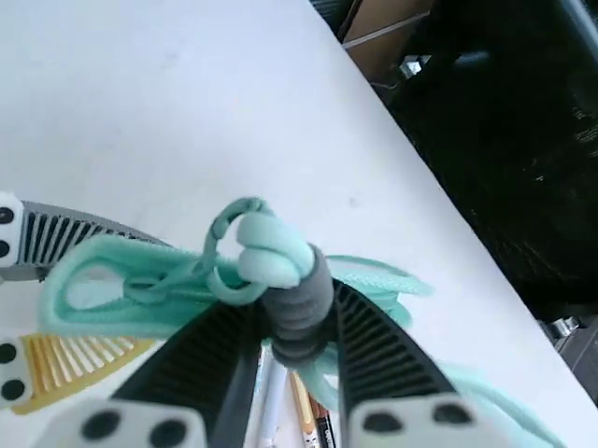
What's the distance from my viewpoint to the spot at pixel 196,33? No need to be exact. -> About 38 centimeters.
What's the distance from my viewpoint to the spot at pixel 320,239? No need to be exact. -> About 37 centimeters.
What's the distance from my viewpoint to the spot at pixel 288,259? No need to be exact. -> About 10 centimeters.
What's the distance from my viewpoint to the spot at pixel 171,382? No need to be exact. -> About 9 centimeters.
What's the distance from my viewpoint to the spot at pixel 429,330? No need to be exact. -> About 39 centimeters.
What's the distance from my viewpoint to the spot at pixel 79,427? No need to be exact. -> About 7 centimeters.
